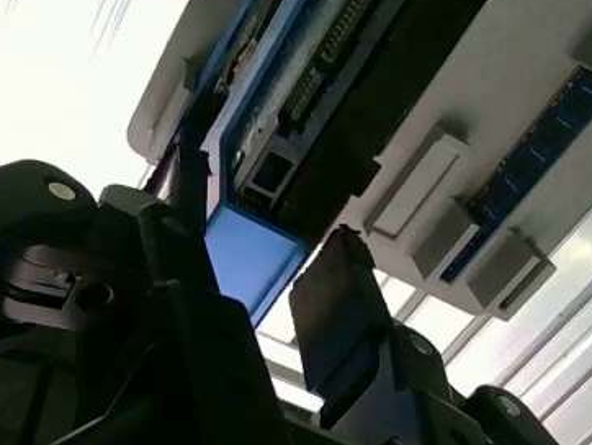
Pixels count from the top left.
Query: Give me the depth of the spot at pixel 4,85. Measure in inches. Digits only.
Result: 10.8
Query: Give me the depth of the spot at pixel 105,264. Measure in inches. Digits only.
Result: 4.1
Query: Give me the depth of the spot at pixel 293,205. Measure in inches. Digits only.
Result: 5.5
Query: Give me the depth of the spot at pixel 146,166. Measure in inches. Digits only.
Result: 11.8
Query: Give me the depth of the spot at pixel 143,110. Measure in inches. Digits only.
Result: 11.1
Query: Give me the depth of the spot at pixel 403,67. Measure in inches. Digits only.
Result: 5.1
